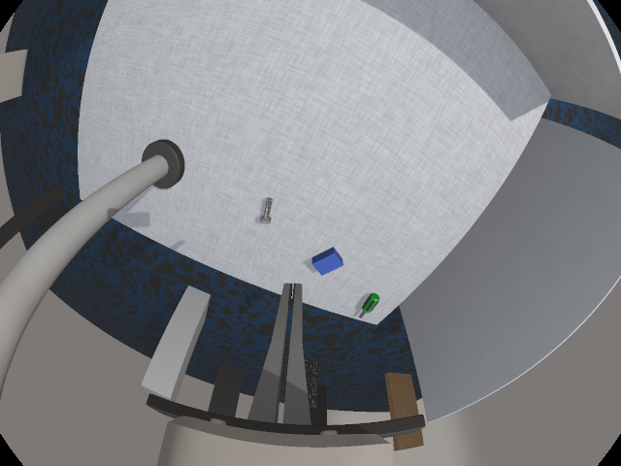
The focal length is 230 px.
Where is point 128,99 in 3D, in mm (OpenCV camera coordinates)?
(-331, -243, 275)

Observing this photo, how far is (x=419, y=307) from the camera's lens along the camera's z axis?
2.014ft

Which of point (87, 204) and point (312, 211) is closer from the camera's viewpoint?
point (87, 204)

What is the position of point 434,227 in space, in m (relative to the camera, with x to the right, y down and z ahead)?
(0.240, -0.010, 0.402)

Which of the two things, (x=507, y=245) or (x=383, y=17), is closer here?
(x=383, y=17)

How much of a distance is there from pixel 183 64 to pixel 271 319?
2.11 m

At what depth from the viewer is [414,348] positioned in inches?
21.79

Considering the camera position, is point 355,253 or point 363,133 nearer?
point 363,133

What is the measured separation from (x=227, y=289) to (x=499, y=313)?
1.90 m

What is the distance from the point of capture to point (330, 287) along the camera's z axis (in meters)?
0.49

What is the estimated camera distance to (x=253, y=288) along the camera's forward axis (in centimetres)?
182.6

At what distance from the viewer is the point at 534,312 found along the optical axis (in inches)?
10.94

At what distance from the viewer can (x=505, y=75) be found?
0.747 feet

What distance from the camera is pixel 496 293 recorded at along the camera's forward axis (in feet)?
1.27

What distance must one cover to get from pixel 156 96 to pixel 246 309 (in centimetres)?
197.1

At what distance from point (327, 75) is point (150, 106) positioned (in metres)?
0.30

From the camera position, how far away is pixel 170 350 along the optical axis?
4.346 ft
